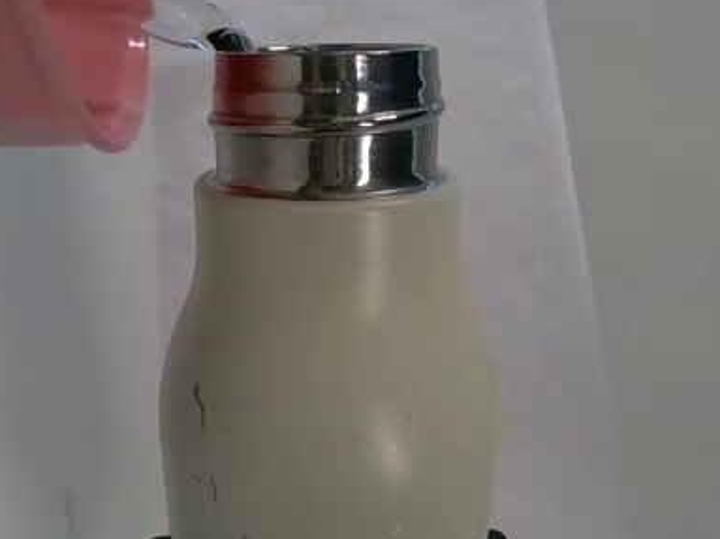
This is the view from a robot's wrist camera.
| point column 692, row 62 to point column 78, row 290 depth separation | 13.4 in. |
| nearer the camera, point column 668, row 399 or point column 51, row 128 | Point column 51, row 128. |
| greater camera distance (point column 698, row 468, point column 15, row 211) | Point column 698, row 468. |
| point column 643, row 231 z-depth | 25.8 in. |
